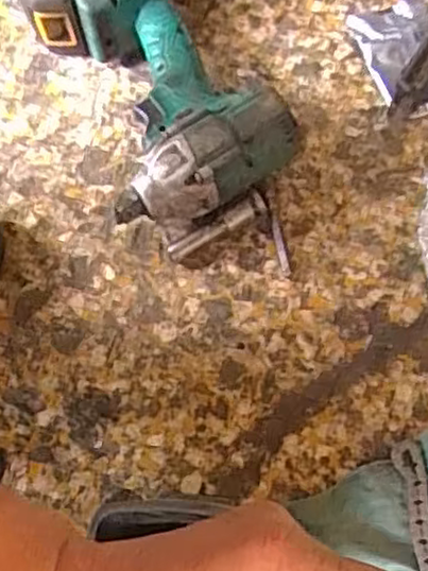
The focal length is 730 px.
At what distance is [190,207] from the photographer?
1.737 feet

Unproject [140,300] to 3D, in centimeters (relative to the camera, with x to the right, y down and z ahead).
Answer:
(-5.2, 1.2, 53.5)

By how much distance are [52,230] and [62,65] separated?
0.501 feet

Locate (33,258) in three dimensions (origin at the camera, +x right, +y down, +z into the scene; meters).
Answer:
(-0.133, -0.018, 0.558)

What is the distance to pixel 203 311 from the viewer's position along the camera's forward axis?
529 millimetres

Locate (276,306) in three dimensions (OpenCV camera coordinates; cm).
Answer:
(4.5, 1.6, 52.7)

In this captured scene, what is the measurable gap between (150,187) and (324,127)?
16.2 centimetres

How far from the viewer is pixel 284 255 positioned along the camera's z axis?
544 millimetres

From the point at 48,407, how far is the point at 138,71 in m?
0.285

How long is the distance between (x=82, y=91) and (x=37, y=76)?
40 millimetres

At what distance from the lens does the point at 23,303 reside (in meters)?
0.543

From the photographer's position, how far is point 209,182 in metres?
0.517

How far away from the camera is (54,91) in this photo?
2.058 feet

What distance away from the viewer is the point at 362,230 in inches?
21.77

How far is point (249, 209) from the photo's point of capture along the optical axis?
54.4 cm

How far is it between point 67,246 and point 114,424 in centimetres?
14.4

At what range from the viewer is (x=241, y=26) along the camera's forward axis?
0.646 meters

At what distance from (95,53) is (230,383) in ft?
0.966

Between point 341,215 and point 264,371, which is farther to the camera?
point 341,215
